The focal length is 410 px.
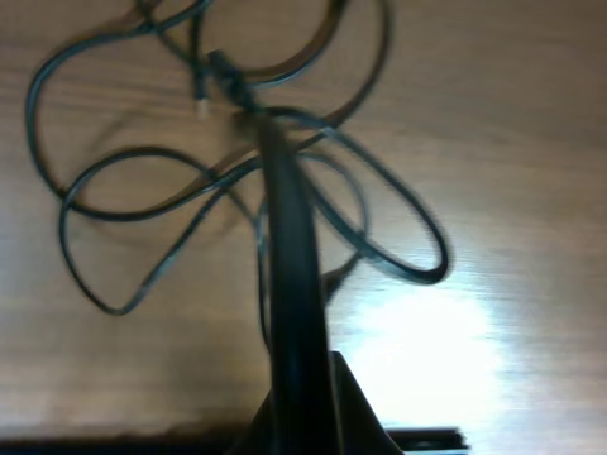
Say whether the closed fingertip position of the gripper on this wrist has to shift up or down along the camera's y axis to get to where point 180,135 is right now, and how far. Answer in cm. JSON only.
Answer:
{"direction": "up", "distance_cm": 10.9}

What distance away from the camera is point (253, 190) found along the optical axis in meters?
0.355

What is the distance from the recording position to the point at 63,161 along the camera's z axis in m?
0.337

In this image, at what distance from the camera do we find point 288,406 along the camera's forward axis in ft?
0.221

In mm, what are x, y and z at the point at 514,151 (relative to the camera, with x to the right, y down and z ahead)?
(191, -69, 363)

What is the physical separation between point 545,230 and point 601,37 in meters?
0.176

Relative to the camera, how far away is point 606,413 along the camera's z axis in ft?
1.509

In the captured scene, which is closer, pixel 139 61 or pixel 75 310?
pixel 139 61

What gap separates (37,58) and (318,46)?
8.40 inches

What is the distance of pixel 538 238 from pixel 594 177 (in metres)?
0.077

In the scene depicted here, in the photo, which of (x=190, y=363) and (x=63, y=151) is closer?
(x=63, y=151)

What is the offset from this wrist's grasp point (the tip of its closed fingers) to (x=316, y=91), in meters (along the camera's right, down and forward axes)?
(0.007, -0.146, 0.241)

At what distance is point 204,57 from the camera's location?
0.322 metres

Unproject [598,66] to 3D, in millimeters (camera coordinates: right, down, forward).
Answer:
(260, -142, 347)

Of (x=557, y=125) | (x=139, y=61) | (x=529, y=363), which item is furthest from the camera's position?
(x=529, y=363)

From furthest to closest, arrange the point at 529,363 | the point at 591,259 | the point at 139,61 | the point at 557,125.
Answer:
the point at 529,363 → the point at 591,259 → the point at 557,125 → the point at 139,61

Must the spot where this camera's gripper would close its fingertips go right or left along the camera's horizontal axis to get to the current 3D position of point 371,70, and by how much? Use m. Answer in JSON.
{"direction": "right", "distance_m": 0.052}

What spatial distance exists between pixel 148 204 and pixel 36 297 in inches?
5.23

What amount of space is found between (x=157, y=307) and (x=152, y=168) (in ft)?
0.417

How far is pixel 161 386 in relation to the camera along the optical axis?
403mm

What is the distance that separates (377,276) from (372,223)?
0.053 metres

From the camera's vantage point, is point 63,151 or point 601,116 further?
point 601,116

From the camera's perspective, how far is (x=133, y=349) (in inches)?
15.32

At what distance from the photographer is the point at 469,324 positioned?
0.411 metres

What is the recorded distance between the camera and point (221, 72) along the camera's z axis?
326 mm

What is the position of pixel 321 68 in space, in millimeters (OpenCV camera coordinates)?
(15, -129, 331)

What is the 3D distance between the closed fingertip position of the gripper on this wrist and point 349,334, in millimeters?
318
